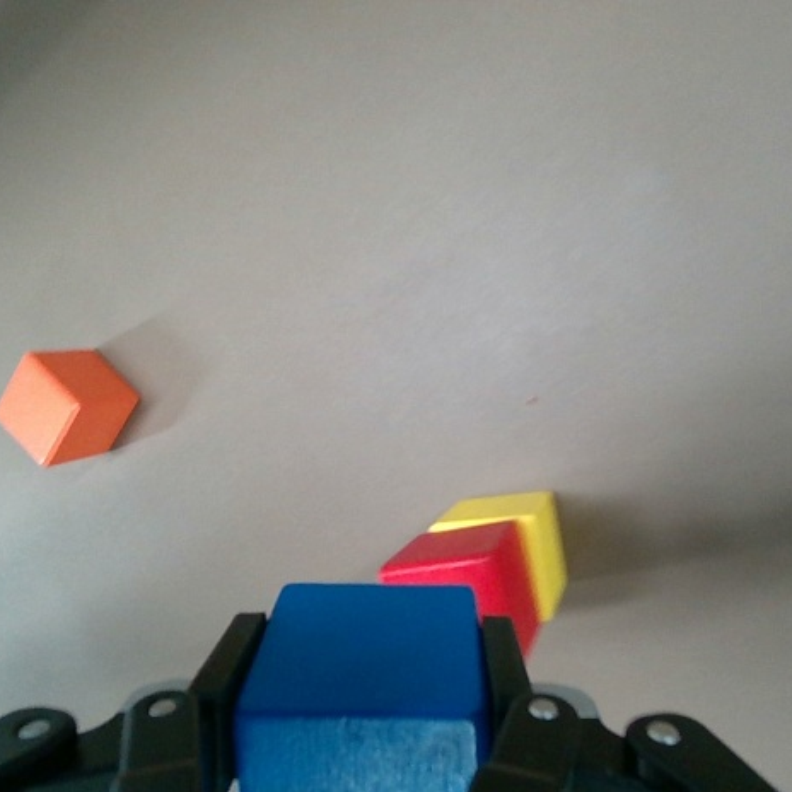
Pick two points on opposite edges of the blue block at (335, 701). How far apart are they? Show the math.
Actual size ≈ 4.5 cm
Endpoints: (239, 701), (485, 701)
Size in pixels = 485 − 239 = 246 px
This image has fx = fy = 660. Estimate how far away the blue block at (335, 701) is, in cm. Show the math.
Depth = focal length × actual size / size in pixels = 660 × 4.5 / 246 = 12.1 cm
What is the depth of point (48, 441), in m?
0.376
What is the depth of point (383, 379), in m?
0.358
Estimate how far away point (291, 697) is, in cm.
12.2
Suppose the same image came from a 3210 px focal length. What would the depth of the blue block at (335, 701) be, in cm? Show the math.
Depth = focal length × actual size / size in pixels = 3210 × 4.5 / 246 = 58.7 cm
